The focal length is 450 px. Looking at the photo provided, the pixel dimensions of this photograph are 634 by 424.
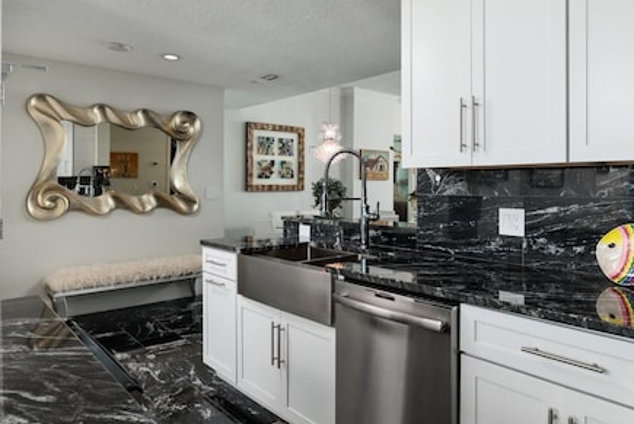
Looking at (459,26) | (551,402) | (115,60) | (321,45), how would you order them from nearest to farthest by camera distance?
(551,402) → (459,26) → (321,45) → (115,60)

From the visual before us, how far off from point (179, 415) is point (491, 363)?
1.88m

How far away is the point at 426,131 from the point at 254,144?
526 cm

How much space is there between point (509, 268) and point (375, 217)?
36.8 inches

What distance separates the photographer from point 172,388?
2.99m

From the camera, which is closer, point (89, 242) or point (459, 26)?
point (459, 26)

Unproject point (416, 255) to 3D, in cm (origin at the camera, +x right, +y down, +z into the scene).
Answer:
(52, 23, 234)

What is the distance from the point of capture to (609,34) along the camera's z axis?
141 centimetres

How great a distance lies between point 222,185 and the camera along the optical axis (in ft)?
18.4

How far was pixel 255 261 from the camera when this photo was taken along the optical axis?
8.34 feet

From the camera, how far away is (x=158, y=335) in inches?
159

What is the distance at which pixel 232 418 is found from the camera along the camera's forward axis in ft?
8.45

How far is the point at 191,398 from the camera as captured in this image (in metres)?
2.85

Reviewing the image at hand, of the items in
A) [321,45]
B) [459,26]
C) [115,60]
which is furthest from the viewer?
[115,60]

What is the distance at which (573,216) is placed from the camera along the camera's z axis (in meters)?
1.82

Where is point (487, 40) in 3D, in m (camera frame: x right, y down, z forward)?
(0.70, -0.71, 1.76)

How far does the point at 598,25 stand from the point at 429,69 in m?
0.74

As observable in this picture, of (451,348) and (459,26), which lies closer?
(451,348)

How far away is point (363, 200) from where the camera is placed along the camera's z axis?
2624 millimetres

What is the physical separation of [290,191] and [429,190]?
5124 mm

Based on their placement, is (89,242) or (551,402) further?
(89,242)

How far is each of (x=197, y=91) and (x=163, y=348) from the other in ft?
9.66

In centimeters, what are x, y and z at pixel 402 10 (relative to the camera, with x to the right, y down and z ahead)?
(42, -99, 214)
